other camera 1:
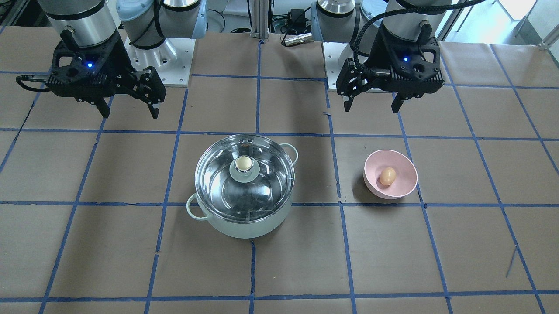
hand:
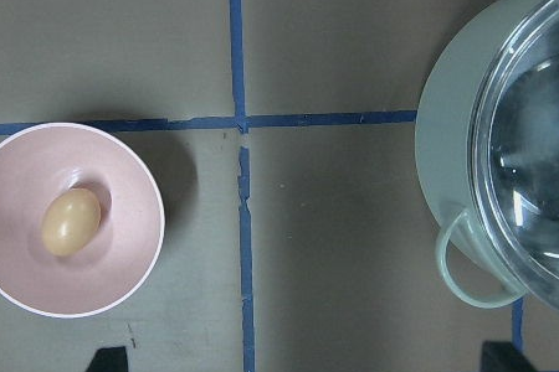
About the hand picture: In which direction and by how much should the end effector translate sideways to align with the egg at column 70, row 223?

left by 0.163 m

